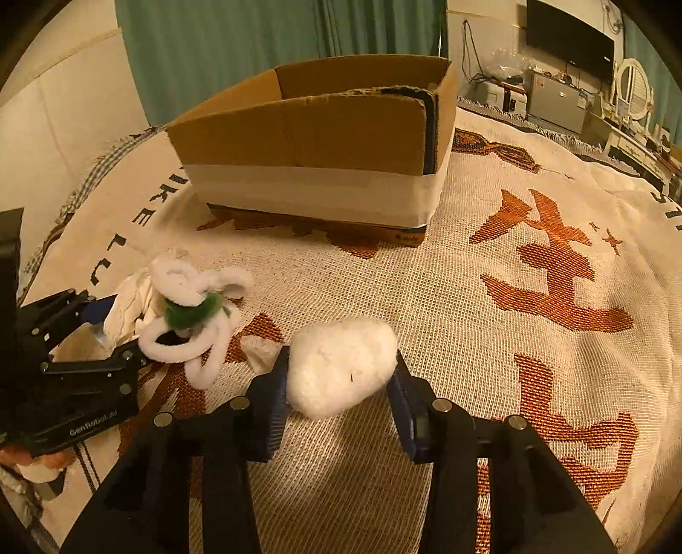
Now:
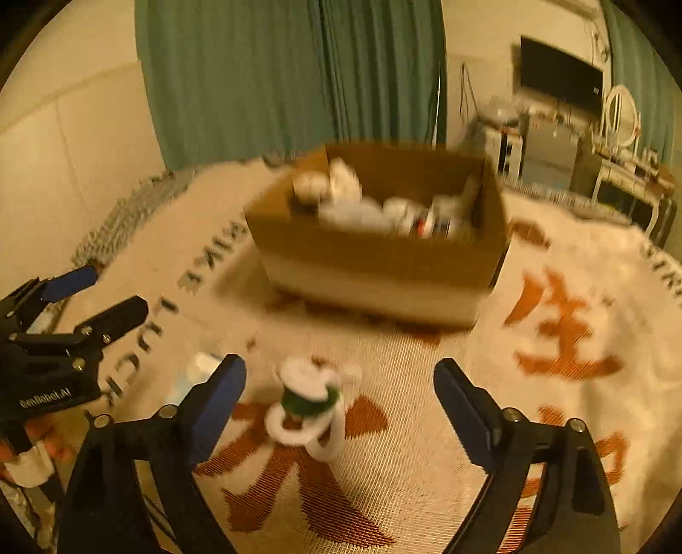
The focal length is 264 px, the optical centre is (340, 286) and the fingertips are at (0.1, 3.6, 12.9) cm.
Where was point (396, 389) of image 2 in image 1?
[305, 306]
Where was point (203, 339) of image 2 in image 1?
[139, 265]
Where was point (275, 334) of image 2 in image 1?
[200, 253]
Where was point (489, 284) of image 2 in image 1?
[423, 164]
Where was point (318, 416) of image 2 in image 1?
[202, 331]
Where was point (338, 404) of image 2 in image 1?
[223, 316]
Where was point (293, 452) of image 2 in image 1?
[180, 375]
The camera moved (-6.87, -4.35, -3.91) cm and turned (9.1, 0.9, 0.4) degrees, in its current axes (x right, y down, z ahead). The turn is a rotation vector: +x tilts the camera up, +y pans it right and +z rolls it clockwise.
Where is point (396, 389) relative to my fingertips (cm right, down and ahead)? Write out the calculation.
Match in image 1: (305, 306)
Lens distortion: small
Corrected for the turn = (305, 306) rotated by (-9.1, -0.9, -0.4) degrees = (300, 349)
Parallax in x = 300 - 396 = -96 px
Pixels from centre = 300 - 340 = -40 px
Depth = (focal length * move right - pixels from centre * move ahead) / parallax = (264 * (-6.87) - (-40) * (-3.91)) / (-96) = (-1813.68 - 156.4) / (-96) = -1970.08 / (-96) = 20.5 cm
Right of the camera ≈ 4.7 cm
Down from the camera ≈ 8.7 cm
From the fingertips = (right, down, depth) - fingertips = (4.7, 8.7, 20.5) - (0.1, 3.6, 12.9) = (4.6, 5.1, 7.6) cm
Is that point where the fingertips would close? no
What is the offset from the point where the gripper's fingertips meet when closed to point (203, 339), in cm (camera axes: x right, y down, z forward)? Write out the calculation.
Match in image 1: (139, 265)
Lens distortion: too large to triangulate
Depth ≈ 25.5 cm
Right of the camera ≈ -14.9 cm
Down from the camera ≈ 5.8 cm
From the fingertips = (right, down, depth) - fingertips = (-14.9, 5.8, 25.5) - (0.1, 3.6, 12.9) = (-15.0, 2.2, 12.6) cm
Is that point where the fingertips would close? no
